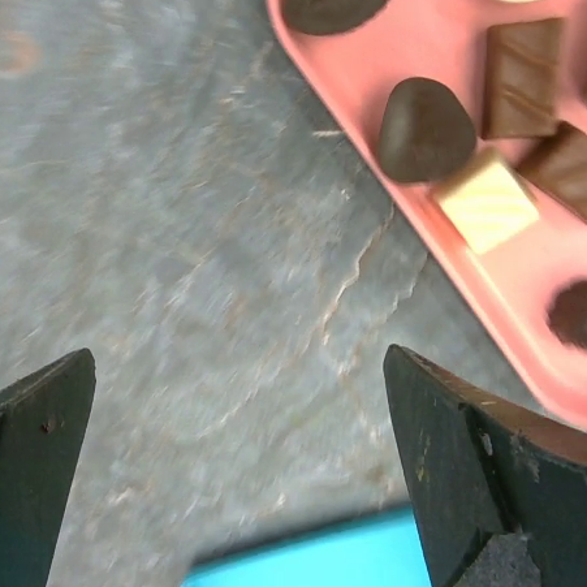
Q: The pink tray at (428, 31) would fall on which page of a book spread, left or right, if the image is printed mirrored?
A: Left
Q: Suppose you trimmed away the right half of the picture. Would most of the pink tray at (428, 31) remain?
A: No
